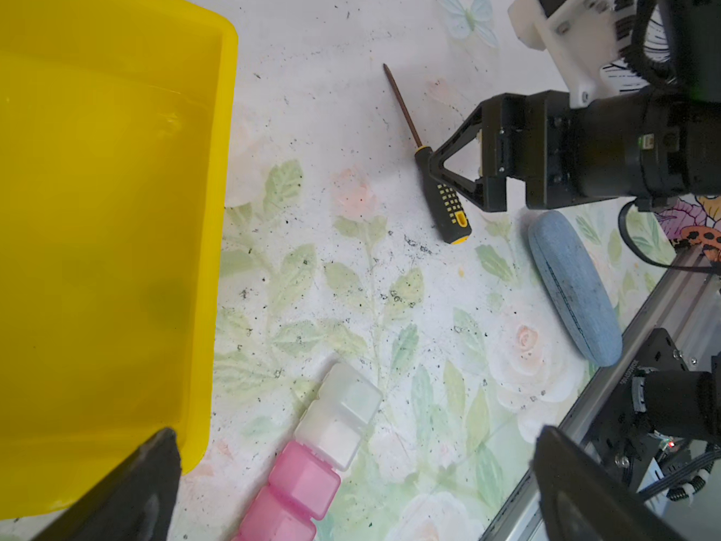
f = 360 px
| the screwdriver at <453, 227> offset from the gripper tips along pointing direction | 9.2 in |
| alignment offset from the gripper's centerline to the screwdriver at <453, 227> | 3.2 in to the right / 1.7 in down |
